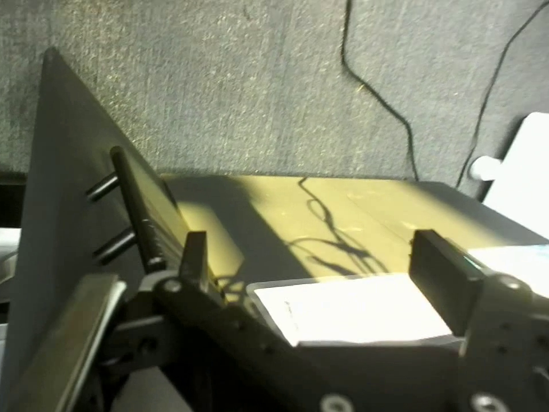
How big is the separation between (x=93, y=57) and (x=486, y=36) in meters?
0.946

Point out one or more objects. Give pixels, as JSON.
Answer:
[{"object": "door", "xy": [64, 172]}]

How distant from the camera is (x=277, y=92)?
0.928 meters

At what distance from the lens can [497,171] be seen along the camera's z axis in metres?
1.305

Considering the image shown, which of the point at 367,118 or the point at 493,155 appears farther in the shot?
the point at 493,155

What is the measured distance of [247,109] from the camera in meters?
0.917

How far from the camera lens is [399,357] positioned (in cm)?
9.4

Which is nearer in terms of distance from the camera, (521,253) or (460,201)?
(521,253)

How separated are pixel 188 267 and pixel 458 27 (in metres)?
1.134

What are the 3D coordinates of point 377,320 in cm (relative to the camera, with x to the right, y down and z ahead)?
(12.6, 14.1, 53.0)

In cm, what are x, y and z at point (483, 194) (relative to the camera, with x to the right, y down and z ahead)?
(63.9, -3.6, 135.2)

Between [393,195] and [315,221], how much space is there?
0.947 feet

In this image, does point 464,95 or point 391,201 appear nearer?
point 391,201

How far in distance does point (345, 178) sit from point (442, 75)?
376mm

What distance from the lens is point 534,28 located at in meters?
1.148

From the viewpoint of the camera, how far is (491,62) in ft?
3.761

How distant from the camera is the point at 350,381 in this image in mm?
81

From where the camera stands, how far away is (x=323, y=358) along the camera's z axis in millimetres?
88
